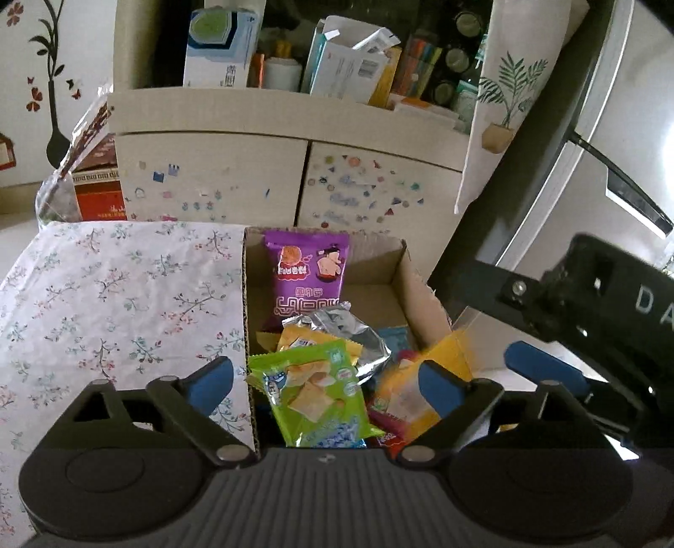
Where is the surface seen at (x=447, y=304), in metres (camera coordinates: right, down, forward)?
(0.249, 0.032, 0.621)

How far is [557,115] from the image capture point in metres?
0.32

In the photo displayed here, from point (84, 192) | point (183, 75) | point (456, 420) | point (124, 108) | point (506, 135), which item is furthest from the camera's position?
point (84, 192)

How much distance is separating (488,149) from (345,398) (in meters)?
0.37

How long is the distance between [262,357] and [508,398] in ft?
0.51

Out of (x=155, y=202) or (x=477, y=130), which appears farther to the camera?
(x=155, y=202)

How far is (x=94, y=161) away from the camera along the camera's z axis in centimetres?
47.7

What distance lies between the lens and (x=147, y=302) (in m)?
0.30

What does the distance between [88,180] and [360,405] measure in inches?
25.80

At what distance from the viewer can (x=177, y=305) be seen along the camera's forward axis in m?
0.31

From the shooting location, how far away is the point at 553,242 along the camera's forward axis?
38.2cm

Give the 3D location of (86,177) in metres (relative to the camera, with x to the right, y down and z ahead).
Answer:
(-0.491, -0.227, 0.467)

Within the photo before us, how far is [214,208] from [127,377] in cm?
25.2

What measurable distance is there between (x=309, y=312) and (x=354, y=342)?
5.0 centimetres

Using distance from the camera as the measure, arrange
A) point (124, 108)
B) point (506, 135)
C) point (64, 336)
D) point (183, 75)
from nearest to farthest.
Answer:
1. point (64, 336)
2. point (124, 108)
3. point (183, 75)
4. point (506, 135)

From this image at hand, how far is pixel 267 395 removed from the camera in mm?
184

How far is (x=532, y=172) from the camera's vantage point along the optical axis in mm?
387

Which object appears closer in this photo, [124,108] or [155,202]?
[124,108]

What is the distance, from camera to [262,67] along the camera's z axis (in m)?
0.29

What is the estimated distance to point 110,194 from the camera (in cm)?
51.3

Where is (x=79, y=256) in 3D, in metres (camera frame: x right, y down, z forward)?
(-0.338, -0.044, 0.326)

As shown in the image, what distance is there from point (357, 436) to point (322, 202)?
316 millimetres
